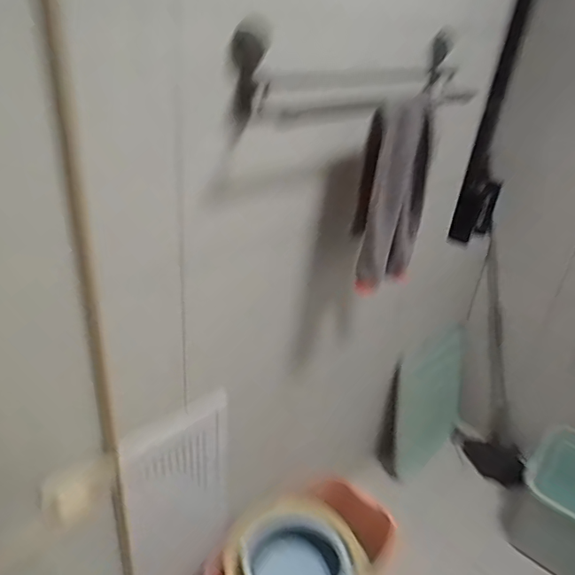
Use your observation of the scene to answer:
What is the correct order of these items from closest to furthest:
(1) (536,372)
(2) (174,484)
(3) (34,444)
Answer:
(3) (34,444)
(2) (174,484)
(1) (536,372)

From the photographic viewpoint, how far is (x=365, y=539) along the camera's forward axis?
146.3 centimetres

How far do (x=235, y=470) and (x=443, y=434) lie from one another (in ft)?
3.005

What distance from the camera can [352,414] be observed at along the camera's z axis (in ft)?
6.790

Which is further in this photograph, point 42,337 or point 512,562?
point 512,562

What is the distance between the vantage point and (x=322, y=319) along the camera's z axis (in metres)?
1.870

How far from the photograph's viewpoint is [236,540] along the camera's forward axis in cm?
138.3

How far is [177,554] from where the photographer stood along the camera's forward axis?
4.431 ft

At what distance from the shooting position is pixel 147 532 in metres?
1.330

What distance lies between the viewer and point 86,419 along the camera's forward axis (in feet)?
2.418

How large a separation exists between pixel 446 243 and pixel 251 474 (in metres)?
1.344

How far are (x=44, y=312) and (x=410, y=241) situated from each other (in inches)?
28.75

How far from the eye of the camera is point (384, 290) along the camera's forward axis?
1730 millimetres

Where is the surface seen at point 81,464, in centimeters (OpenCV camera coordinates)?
(-29.5, 25.4, 71.8)

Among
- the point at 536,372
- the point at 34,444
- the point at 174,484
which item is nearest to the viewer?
the point at 34,444

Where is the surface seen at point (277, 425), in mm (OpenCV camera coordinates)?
(-41, 609, 2186)

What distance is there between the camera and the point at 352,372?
1.991 meters

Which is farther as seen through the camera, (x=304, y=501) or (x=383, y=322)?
(x=383, y=322)

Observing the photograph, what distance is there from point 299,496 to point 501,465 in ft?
3.021

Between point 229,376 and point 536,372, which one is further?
point 229,376

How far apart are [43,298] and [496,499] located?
1.803m

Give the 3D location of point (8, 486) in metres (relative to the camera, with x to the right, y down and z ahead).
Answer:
(-0.370, 0.265, 0.669)

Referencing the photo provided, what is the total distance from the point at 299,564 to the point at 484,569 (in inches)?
38.69
